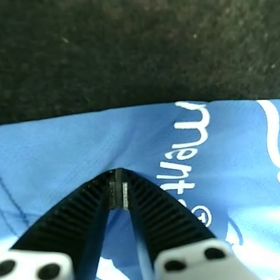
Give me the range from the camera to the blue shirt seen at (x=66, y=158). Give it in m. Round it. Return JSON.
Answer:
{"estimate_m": 0.12}
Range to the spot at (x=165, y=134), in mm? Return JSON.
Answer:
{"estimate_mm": 122}
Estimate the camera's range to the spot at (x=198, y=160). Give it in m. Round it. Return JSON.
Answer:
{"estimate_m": 0.13}
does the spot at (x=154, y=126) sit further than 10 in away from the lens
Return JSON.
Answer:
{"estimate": false}
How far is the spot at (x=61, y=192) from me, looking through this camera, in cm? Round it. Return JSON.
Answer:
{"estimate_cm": 12}
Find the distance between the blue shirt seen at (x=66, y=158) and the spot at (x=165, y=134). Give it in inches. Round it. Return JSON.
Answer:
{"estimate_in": 2}
